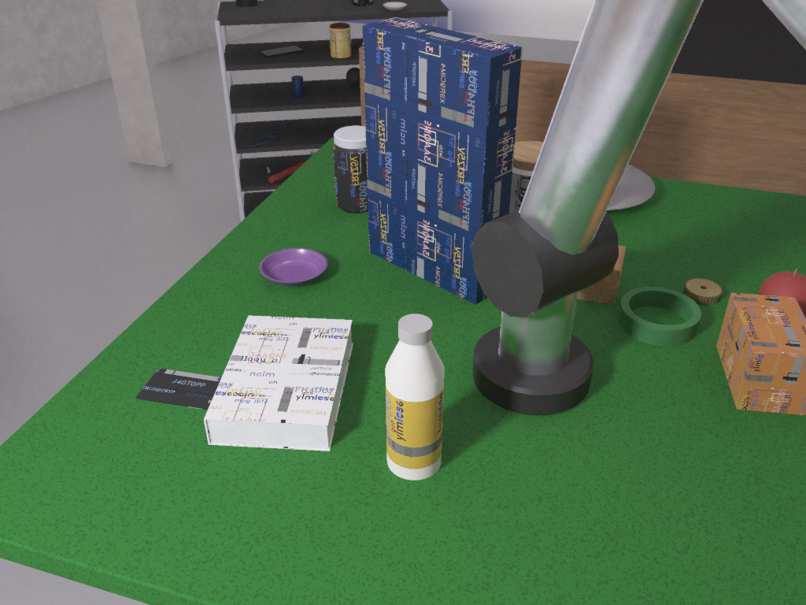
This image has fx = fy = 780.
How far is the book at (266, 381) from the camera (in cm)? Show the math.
Physical size ≈ 13.0 cm
Opposite edges: (221, 379), (343, 385)
Size in the image = √((343 - 221)² + (385 - 379)²) = 122 px
Distance = focal length × physical size / size in the image = 780 × 13.0 / 122 = 83.1 cm
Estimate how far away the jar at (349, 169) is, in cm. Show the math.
Physical size ≈ 13.0 cm
Opposite edges: (348, 126), (351, 212)
Size in the image = √((351 - 348)² + (212 - 126)²) = 86 px
Distance = focal length × physical size / size in the image = 780 × 13.0 / 86 = 117.9 cm
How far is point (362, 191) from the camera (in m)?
1.196
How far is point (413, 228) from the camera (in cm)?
102.8
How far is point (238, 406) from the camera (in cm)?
78.7
